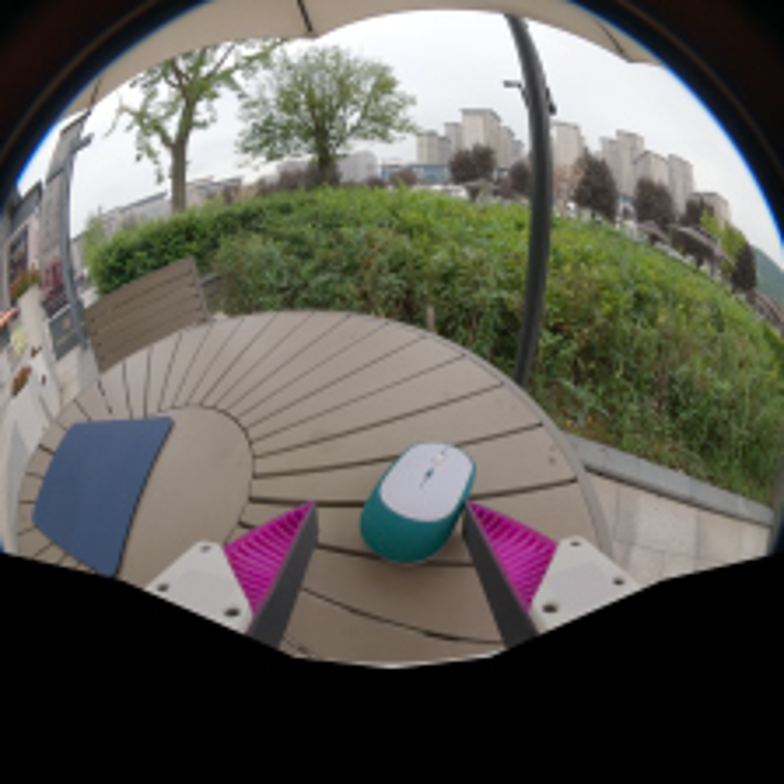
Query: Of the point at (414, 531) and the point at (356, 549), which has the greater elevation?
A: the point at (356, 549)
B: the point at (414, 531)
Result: B: the point at (414, 531)
